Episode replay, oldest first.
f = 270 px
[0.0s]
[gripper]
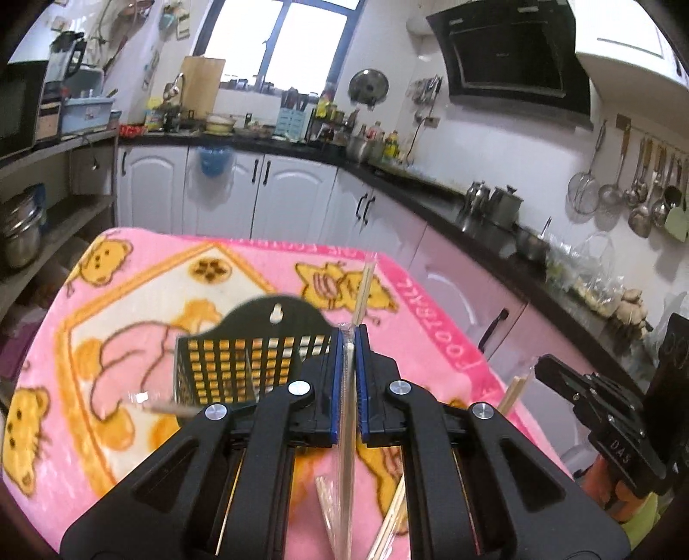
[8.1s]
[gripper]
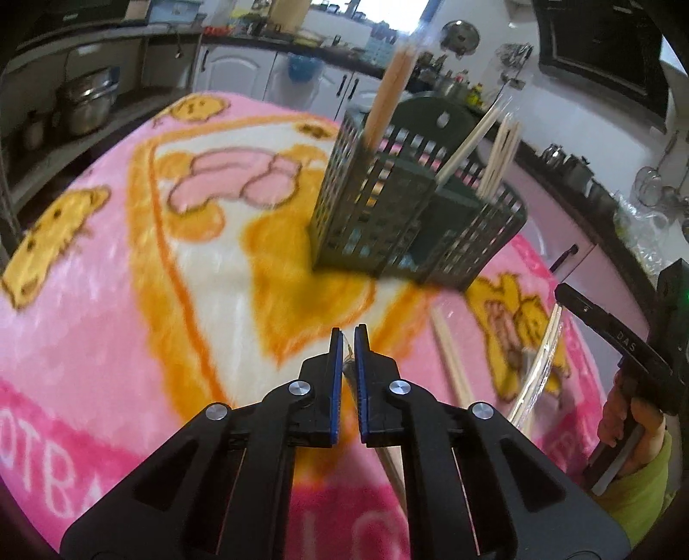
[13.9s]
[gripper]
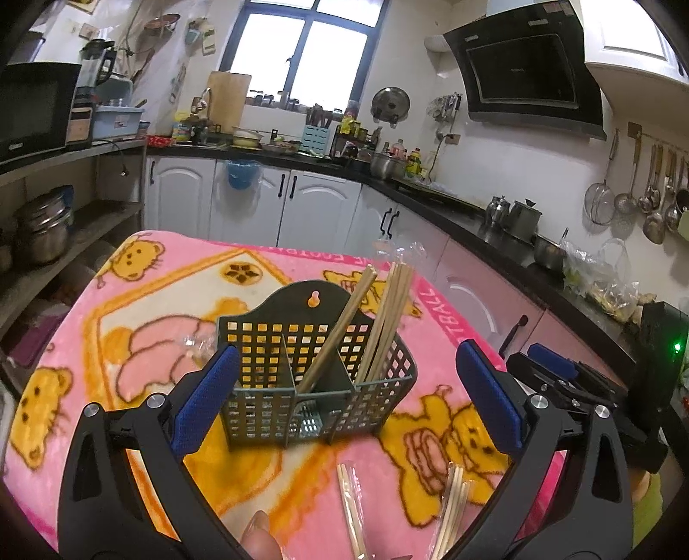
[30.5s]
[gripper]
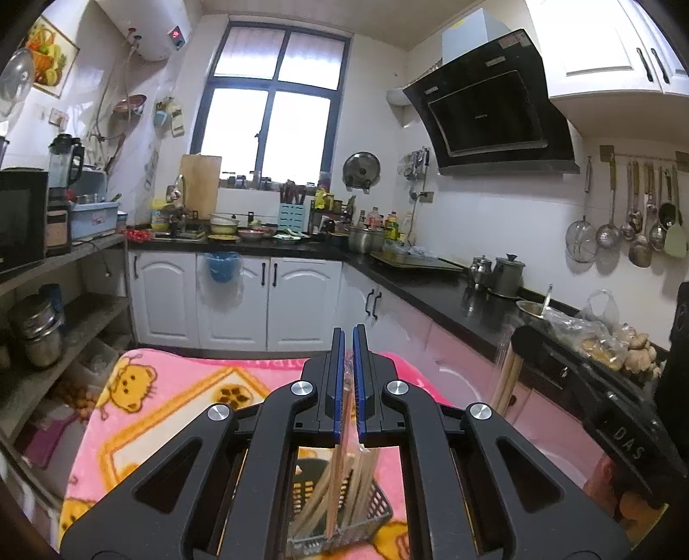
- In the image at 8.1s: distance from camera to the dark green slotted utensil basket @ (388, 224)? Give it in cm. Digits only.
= 19.6
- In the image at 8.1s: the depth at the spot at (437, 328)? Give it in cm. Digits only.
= 21.8
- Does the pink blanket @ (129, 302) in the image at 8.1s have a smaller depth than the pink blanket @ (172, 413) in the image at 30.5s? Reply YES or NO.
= YES
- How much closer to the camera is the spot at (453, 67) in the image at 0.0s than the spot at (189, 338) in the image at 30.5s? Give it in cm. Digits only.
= 29.8
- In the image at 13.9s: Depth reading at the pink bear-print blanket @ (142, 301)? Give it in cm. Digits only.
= 34.6
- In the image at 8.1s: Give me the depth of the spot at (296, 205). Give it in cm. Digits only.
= 27.0
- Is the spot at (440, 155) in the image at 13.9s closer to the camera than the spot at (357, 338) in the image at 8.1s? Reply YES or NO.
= NO
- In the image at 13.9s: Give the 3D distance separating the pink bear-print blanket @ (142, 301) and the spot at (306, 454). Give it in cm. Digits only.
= 34.7
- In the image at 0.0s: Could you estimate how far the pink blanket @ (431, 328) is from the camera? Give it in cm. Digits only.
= 51.2
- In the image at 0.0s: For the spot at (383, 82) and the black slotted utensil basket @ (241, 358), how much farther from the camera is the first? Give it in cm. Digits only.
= 134.8
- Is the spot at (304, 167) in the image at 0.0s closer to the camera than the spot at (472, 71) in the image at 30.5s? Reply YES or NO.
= NO
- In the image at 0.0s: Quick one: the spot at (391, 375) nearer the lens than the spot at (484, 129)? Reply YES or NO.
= YES
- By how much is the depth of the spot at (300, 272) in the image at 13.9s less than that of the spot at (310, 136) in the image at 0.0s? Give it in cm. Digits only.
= 106.3
